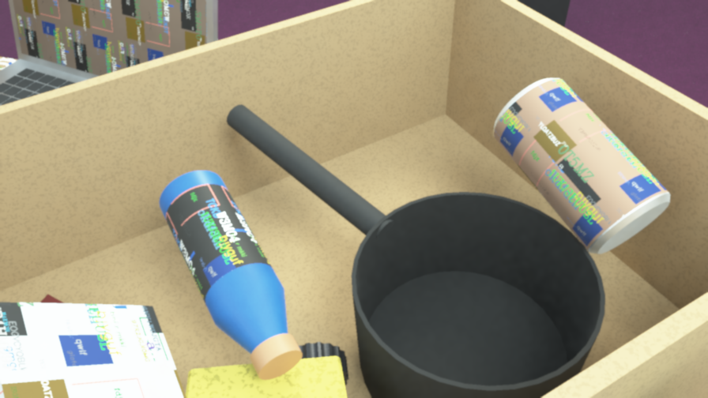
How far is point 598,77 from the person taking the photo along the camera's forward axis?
0.49m

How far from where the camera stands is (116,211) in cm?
55.8

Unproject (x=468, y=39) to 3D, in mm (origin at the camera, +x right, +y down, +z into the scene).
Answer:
(116, -163, 619)

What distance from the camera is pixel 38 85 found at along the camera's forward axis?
30.39 inches

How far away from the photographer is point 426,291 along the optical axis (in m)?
0.52

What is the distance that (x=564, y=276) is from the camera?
1.516ft

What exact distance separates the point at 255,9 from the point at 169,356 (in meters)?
2.48

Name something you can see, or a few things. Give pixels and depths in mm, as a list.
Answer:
- bottle (231, 270): 393 mm
- can (579, 165): 416 mm
- pot (456, 287): 524 mm

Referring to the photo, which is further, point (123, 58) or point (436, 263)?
point (123, 58)

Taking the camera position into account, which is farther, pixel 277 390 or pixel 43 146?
pixel 43 146

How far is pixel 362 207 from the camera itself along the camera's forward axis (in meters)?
0.47

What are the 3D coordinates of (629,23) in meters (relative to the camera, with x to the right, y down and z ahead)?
(1.101, -0.703, 2.432)

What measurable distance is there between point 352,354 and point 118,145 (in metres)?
0.26

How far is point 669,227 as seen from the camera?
0.48m

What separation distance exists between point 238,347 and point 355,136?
26.7cm

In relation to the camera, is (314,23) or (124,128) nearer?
(124,128)

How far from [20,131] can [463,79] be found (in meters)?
0.42

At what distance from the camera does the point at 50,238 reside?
21.24 inches
